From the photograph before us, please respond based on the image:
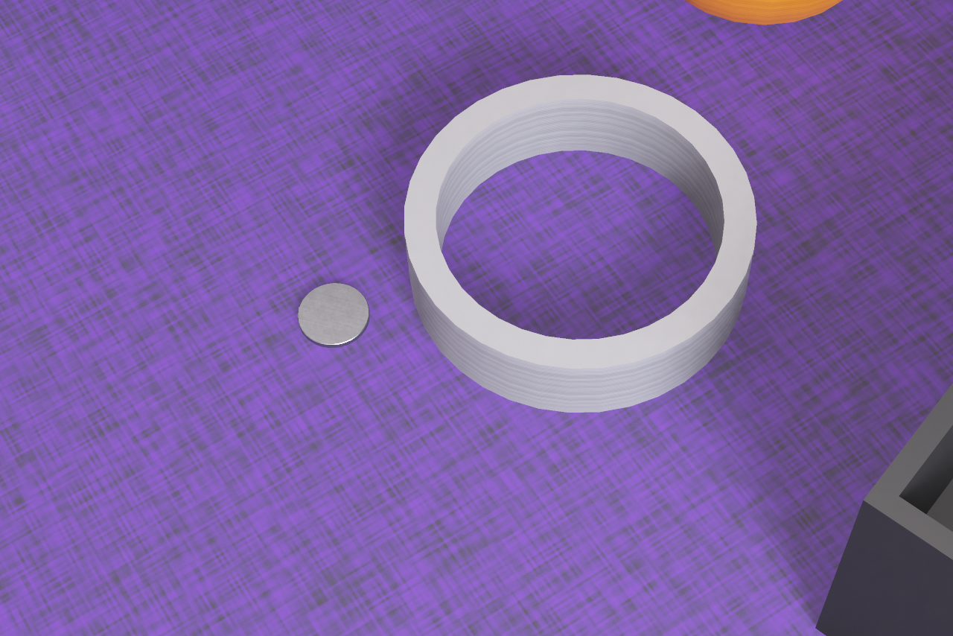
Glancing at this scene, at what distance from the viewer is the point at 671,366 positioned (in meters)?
0.457

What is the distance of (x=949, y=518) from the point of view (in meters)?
0.445

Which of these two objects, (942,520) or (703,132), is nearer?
(942,520)

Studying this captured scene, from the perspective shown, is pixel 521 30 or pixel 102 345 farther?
pixel 521 30

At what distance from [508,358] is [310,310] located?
0.063 m

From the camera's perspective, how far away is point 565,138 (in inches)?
19.85

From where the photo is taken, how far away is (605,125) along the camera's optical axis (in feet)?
1.632

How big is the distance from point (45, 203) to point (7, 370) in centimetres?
5.4

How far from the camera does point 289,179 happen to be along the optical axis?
50.7 cm

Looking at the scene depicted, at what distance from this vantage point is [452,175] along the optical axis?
484mm

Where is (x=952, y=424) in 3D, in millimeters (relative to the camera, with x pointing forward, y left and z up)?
(379, -101, -23)

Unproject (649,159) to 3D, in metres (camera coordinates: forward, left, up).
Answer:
(0.502, -0.049, 0.045)

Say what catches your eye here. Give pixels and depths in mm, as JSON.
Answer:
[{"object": "coin", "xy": [333, 315], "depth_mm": 482}]

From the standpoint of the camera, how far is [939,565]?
0.369 m

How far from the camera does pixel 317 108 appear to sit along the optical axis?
52.0 centimetres

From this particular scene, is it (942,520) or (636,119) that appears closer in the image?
(942,520)

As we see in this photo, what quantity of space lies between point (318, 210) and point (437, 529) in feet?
0.341

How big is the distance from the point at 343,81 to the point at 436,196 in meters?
0.069
